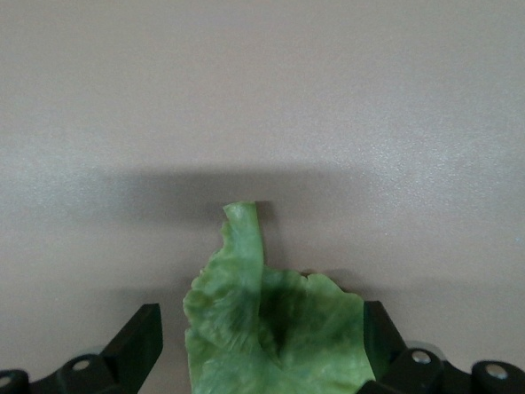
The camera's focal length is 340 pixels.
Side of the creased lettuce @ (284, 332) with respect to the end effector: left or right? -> Right.
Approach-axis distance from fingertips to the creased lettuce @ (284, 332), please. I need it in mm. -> 15 mm.
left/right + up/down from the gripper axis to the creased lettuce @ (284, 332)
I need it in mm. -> Right: 10 mm, then down: 21 mm.
